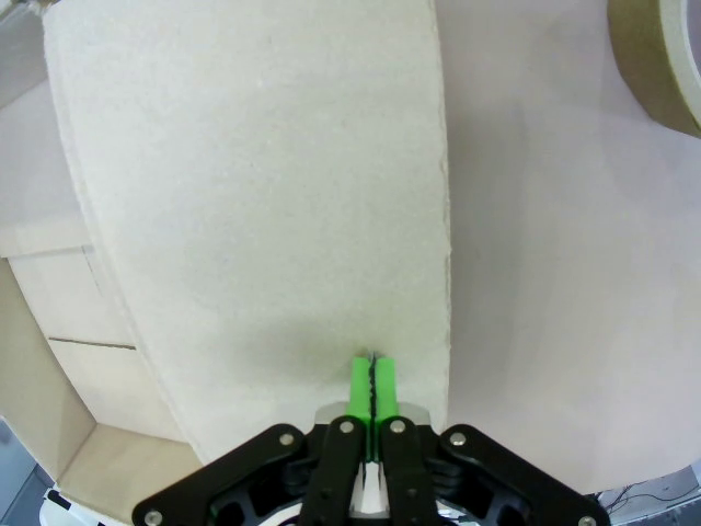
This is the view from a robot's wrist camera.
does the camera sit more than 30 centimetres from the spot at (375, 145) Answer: no
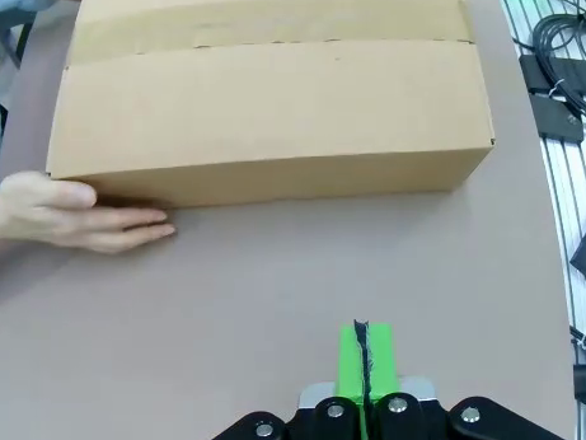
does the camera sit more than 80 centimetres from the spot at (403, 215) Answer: no
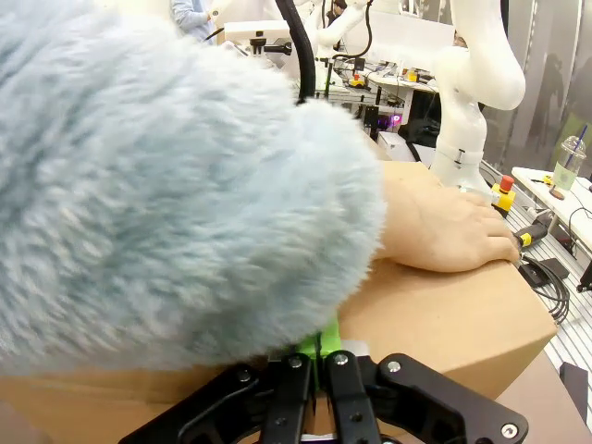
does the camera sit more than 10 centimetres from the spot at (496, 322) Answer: yes
